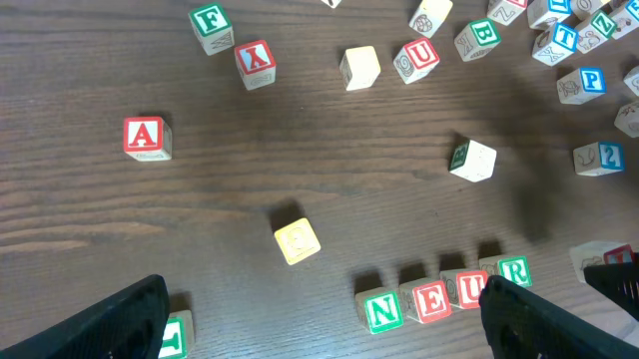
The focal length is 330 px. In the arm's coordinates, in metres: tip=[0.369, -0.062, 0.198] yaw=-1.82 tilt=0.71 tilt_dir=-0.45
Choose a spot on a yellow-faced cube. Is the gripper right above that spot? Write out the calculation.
Yellow-faced cube: pixel (298, 242)
Going straight down, the gripper lands at: (279, 270)
Gap right in the picture ≈ 0.013 m
Gap up in the picture ≈ 0.024 m
Picture right, in the arm's axes = (cos(yaw), sin(yaw)) = (cos(-1.82), sin(-1.82)) = (-0.247, -0.969)
Picture up, in the arm's axes = (-sin(yaw), cos(yaw)) = (0.969, -0.247)
Move = gap right * picture right + gap up * picture up = 0.013 * (-0.247, -0.969) + 0.024 * (0.969, -0.247) = (0.020, -0.019) m
Goal = tip + move = (0.369, -0.062) + (0.020, -0.019) = (0.389, -0.081) m
Distance to move = sqrt(0.020^2 + (-0.019)^2) = 0.028 m
Lined up (within 0.02 m)? 0.028 >= 0.02, so no
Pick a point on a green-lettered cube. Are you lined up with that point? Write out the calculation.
Green-lettered cube: pixel (210, 19)
Going straight down, the gripper lands at: (279, 270)
Gap right in the picture ≈ -0.075 m
Gap up in the picture ≈ 0.222 m
Picture right, in the arm's axes = (cos(yaw), sin(yaw)) = (cos(-1.82), sin(-1.82)) = (-0.247, -0.969)
Picture up, in the arm's axes = (-sin(yaw), cos(yaw)) = (0.969, -0.247)
Move = gap right * picture right + gap up * picture up = -0.075 * (-0.247, -0.969) + 0.222 * (0.969, -0.247) = (0.234, 0.018) m
Goal = tip + move = (0.369, -0.062) + (0.234, 0.018) = (0.603, -0.044) m
Distance to move = sqrt(0.234^2 + 0.018^2) = 0.235 m
Lined up (within 0.02 m)? 0.235 >= 0.02, so no
